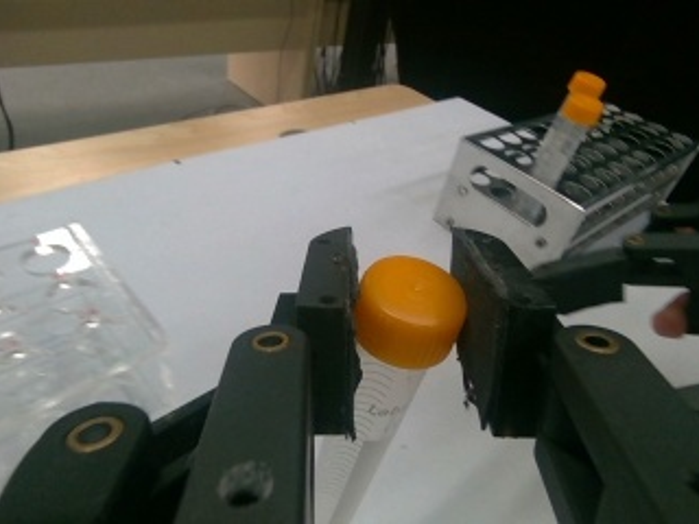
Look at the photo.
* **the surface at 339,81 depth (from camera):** 1573 mm.
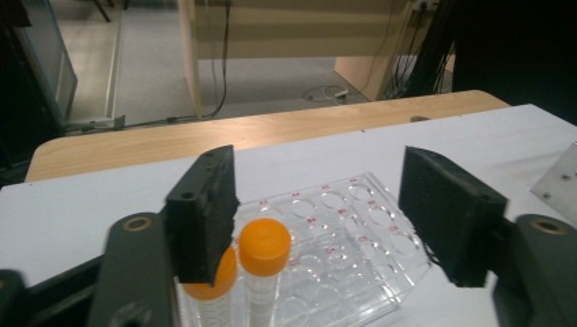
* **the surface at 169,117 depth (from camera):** 1613 mm.
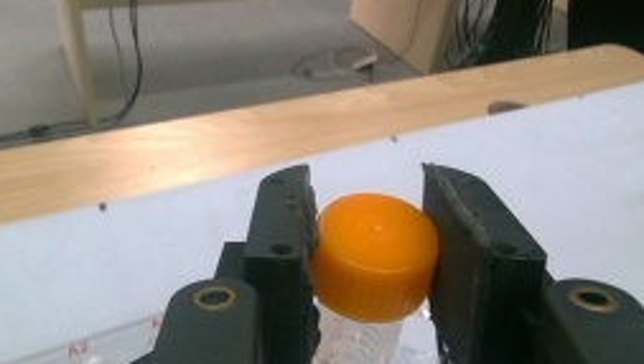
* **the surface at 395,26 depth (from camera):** 2060 mm.
